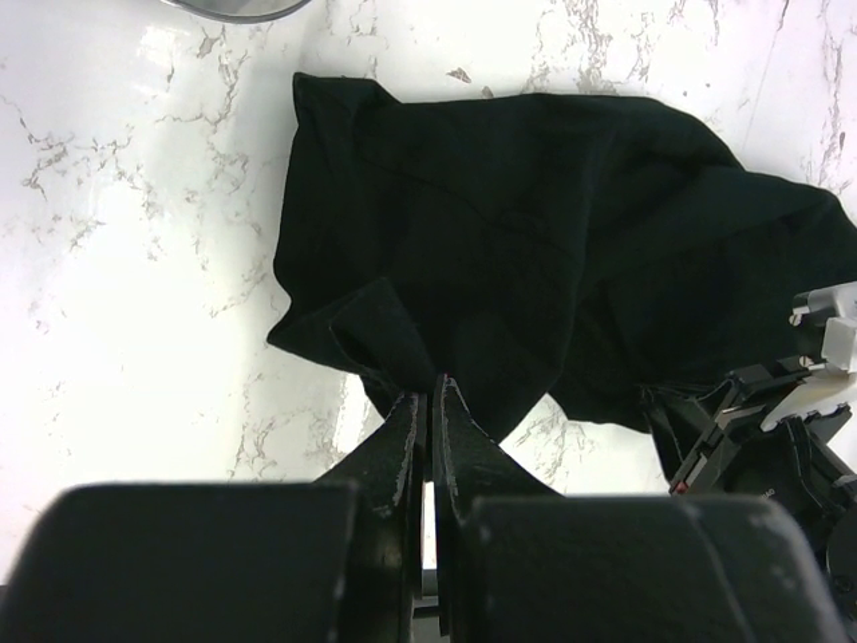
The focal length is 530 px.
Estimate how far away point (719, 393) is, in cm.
28.8
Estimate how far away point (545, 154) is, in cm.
30.7
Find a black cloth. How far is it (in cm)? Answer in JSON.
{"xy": [581, 248], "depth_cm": 31.5}
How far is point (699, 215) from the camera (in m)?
0.357
